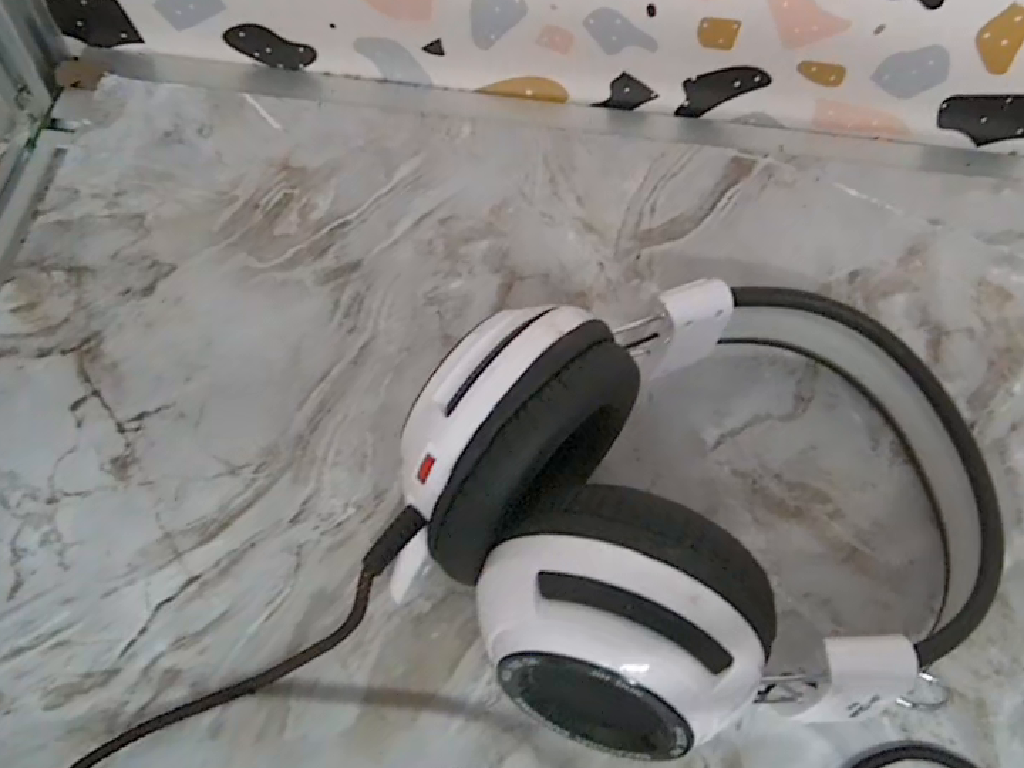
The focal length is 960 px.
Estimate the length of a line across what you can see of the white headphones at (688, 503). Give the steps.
Real size: about 15.9 cm
Opposite edges: (659, 314), (723, 727)
Size in pixels = sqrt((723 - 659)^2 + (727 - 314)^2) = 418 px
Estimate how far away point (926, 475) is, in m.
0.409
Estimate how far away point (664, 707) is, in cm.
28.9
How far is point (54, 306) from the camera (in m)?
0.433
